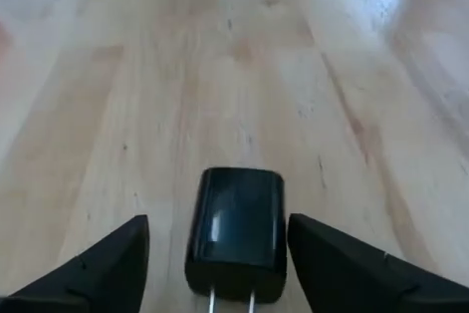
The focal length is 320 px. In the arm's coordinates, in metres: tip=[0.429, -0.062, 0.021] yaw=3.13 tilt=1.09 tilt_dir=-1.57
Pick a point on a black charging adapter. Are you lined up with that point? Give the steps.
Black charging adapter: at (237, 230)
Where the gripper would land if lowered straight down: (217, 225)
Error right in the picture ≈ 0.005 m
Error up in the picture ≈ -0.006 m
Picture right, in the arm's axes = (cos(yaw), sin(yaw)) = (cos(3.13), sin(3.13)) = (-1.000, 0.012)
Picture up, in the arm's axes = (-sin(yaw), cos(yaw)) = (-0.012, -1.000)
Move = error right · picture right + error up · picture up = 0.005 · (-1.000, 0.012) + (-0.006) · (-0.012, -1.000) = (-0.005, 0.006) m
Target = tip + move = (0.429, -0.062) + (-0.005, 0.006) = (0.424, -0.056) m
Length of the move = √((-0.005)² + 0.006²) = 0.008 m
Lined up (within 0.02 m)? 0.008 < 0.02, so yes
